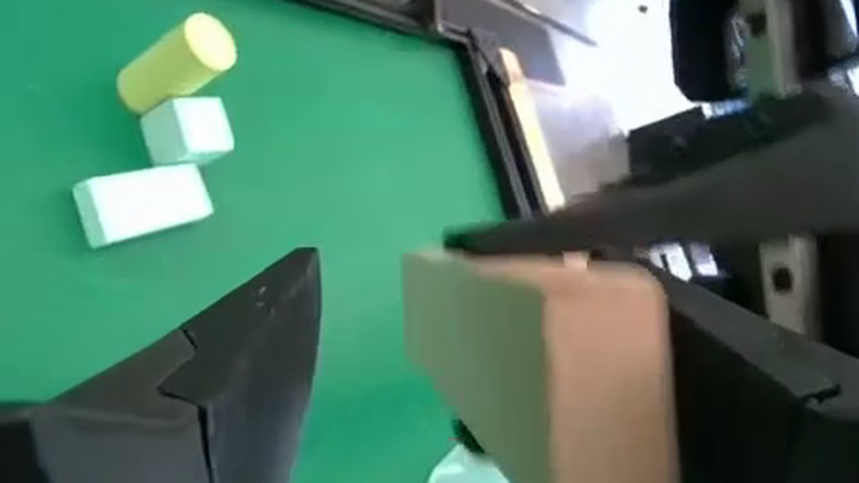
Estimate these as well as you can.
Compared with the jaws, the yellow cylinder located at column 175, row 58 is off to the left.
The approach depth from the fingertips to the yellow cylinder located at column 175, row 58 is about 0.191 m.
